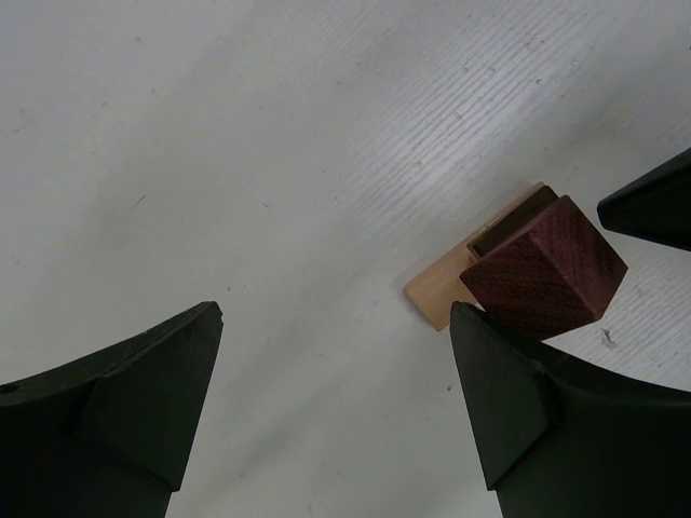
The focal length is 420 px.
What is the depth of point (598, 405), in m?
0.060
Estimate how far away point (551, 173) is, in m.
0.224
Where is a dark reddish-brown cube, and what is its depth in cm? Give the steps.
Pixel: (547, 281)
Opposite edges: (512, 235), (585, 324)
Apparent size = √((585 − 512)² + (324 − 235)²) = 115 px
Real size ≈ 3.0 cm
Depth = focal length × real size / apparent size = 420 × 3.0 / 115 = 11.0 cm
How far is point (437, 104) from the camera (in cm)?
23.1
